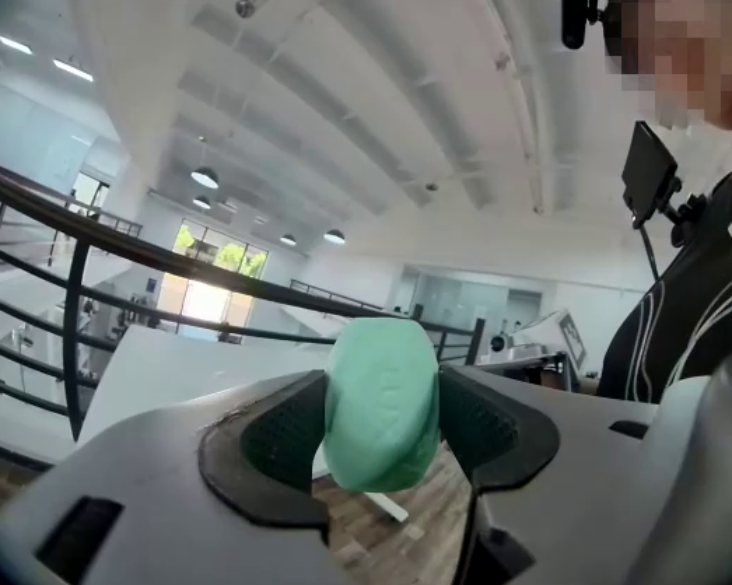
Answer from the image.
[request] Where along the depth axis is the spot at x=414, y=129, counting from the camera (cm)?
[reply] 268.5 cm.
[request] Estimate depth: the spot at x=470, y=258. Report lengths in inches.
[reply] 157.2 in.
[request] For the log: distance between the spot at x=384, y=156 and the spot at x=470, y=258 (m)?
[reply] 2.724 m.
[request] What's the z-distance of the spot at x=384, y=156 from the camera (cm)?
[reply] 367.3 cm.
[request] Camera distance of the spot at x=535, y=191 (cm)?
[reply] 257.2 cm.
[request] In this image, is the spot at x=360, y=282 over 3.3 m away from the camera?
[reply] Yes.
